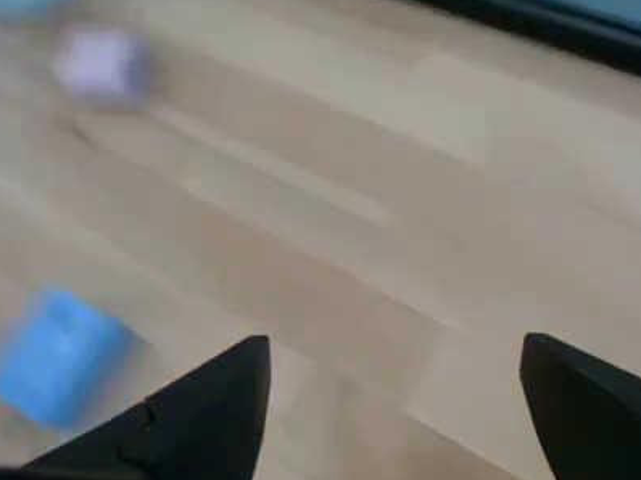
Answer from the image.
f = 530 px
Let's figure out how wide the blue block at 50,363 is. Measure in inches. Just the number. 1.9
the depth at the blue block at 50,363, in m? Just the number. 0.243
